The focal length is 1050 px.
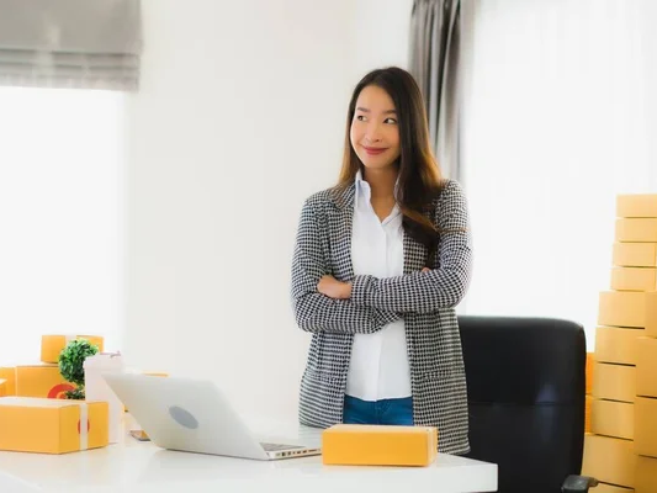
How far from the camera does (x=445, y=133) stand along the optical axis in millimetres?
3971

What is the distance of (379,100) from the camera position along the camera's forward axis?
2422 millimetres

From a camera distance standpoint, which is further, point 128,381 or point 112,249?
point 112,249

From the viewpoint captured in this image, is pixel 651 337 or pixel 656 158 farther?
pixel 656 158

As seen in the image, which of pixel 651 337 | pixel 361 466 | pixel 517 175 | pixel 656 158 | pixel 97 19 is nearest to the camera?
pixel 361 466

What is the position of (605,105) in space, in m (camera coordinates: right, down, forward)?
(0.88, -0.45, 3.32)

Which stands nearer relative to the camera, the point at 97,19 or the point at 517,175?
the point at 517,175

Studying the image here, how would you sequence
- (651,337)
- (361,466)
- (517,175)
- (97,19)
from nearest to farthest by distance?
(361,466), (651,337), (517,175), (97,19)

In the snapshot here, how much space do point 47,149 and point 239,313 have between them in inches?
42.0

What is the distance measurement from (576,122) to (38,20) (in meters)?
2.27

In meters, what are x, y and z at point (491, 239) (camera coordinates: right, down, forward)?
(0.59, -0.02, 3.80)

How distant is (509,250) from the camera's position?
3.72m

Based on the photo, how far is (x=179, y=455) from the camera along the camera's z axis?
5.20 feet

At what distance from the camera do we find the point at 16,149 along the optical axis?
4.37 meters

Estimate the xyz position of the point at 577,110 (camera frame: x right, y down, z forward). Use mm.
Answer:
(819, -448, 3444)

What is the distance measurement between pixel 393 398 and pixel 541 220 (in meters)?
1.53

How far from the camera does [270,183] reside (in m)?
4.55

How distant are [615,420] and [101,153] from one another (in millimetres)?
2513

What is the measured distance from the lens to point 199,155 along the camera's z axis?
14.8 feet

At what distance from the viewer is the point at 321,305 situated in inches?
92.2

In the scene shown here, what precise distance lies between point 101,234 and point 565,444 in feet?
8.44

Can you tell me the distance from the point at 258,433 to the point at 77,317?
2.78 meters

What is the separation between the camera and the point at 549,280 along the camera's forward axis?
139 inches
